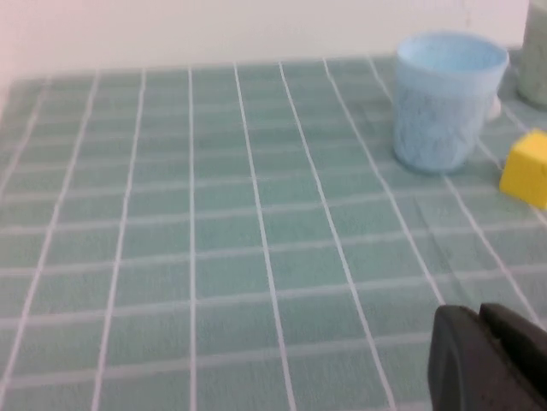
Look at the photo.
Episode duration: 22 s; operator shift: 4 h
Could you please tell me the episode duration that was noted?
The episode duration noted is 22 s.
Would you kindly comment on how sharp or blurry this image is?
The image is rather soft and slightly blurry.
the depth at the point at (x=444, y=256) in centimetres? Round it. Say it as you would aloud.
thirty-four centimetres
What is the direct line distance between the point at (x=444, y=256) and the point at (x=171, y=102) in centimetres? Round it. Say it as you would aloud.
thirty-one centimetres
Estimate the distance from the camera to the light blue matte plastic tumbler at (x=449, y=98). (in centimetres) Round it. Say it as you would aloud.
thirty-six centimetres
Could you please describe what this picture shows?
A green surface with a white grid stretches across the view, with a light blue cup and a yellow object towards the upper right and a dark object in the lower right corner.
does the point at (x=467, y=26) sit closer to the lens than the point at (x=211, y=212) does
no
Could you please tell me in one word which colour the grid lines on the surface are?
White
